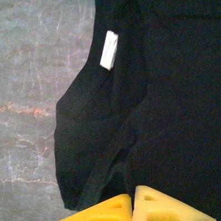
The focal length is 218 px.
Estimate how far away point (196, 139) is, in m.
0.169
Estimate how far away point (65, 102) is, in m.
0.208
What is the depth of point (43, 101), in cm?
22.7
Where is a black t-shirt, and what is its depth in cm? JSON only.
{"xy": [205, 97], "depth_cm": 17.5}
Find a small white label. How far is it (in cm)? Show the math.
Location: (109, 51)
Opposite edges: (105, 68), (113, 32)
Apparent size = sqrt((113 - 105)^2 + (68 - 32)^2) = 37 px
Actual size: about 3.4 cm
Distance from the camera = focal length * actual size / apparent size = 218 * 3.4 / 37 = 20.0 cm
